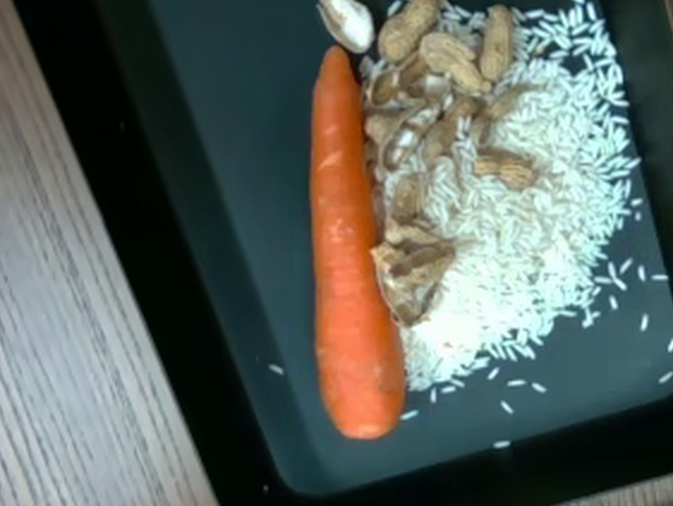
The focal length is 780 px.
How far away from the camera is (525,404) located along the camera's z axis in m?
0.291

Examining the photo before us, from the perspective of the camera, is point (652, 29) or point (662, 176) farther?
point (662, 176)

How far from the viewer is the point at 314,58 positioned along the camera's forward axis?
0.283m

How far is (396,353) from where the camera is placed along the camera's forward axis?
0.271m

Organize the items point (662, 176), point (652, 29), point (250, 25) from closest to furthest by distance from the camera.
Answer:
point (652, 29) → point (662, 176) → point (250, 25)

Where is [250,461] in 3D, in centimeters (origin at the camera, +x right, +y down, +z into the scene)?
(-3.2, 8.0, 30.0)

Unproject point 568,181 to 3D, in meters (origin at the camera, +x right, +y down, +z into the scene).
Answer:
(0.083, -0.025, 0.271)

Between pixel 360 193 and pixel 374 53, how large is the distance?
0.048 meters

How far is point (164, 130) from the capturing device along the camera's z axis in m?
0.295

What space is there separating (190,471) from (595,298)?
17.4 cm

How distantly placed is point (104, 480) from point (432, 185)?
18.0 centimetres

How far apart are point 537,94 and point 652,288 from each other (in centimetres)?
8.3

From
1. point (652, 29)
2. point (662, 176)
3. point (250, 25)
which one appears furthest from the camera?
point (250, 25)

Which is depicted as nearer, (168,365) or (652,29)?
(652,29)

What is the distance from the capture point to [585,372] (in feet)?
0.937

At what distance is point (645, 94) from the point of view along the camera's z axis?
0.259m

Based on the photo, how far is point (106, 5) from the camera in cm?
29.1

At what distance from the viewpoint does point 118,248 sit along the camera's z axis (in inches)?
10.65

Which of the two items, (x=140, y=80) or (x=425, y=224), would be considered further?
(x=140, y=80)

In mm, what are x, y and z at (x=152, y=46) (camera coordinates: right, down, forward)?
(-63, -71, 291)

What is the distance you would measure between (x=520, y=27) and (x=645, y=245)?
0.294ft

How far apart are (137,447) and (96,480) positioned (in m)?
0.023

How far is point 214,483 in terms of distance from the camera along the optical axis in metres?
0.278
